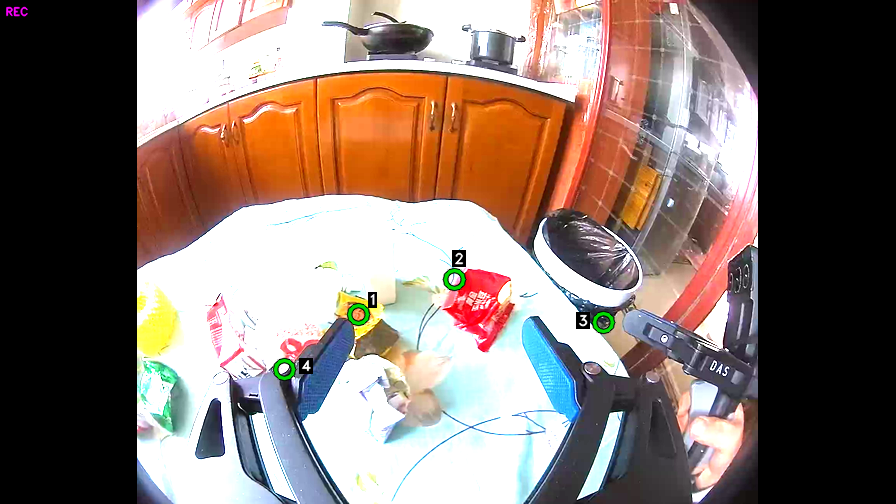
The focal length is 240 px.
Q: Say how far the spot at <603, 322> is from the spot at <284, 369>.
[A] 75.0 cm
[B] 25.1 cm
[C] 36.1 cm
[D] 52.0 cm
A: [C] 36.1 cm
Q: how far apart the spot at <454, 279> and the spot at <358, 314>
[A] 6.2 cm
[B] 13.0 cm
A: [B] 13.0 cm
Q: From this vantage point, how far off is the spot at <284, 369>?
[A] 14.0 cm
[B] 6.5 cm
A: [B] 6.5 cm
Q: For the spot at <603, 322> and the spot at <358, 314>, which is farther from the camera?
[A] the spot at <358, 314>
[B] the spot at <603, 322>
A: [B] the spot at <603, 322>
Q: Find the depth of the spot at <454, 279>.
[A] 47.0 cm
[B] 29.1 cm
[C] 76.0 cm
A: [B] 29.1 cm
